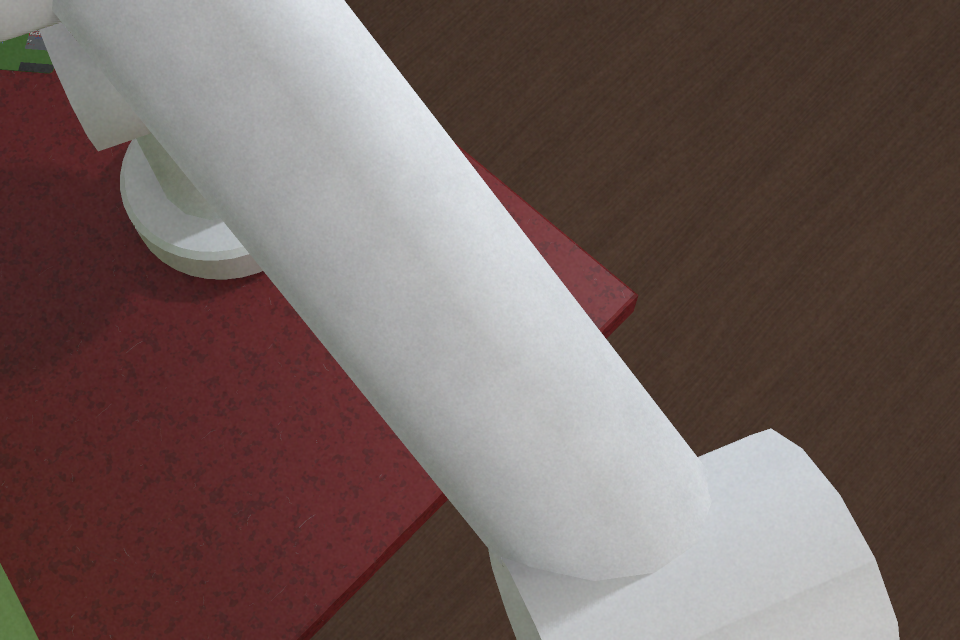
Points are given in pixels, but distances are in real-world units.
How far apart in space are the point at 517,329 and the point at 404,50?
1.626 meters

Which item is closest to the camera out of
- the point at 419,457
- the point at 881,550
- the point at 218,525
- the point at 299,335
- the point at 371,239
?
the point at 371,239

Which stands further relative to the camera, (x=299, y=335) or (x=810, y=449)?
(x=810, y=449)

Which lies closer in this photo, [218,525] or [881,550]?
[218,525]

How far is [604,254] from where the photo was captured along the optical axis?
1.747m

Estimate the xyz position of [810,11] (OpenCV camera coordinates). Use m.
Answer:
(0.556, -0.519, 1.923)

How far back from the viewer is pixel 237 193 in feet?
1.095

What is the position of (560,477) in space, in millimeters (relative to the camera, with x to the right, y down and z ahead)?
(24, 47, 339)

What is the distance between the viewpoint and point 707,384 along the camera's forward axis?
1.665m

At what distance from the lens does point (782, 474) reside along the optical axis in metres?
0.361

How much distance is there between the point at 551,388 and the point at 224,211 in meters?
0.112

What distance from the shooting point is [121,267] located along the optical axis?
2.372ft

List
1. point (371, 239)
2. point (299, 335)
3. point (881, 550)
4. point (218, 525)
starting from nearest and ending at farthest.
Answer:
point (371, 239) < point (218, 525) < point (299, 335) < point (881, 550)

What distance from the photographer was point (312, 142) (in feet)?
1.063

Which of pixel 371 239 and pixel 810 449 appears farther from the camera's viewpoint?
pixel 810 449

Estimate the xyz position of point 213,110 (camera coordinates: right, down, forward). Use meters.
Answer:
(-0.076, -0.059, 0.324)

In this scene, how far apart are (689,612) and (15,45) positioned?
652 millimetres

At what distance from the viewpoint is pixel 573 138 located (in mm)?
1827

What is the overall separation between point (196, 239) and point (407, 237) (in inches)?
15.47

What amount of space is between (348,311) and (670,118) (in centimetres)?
157.7

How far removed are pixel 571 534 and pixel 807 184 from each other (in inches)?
61.26

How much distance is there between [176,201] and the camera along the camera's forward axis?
690 mm

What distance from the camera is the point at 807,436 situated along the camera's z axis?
1.634 meters
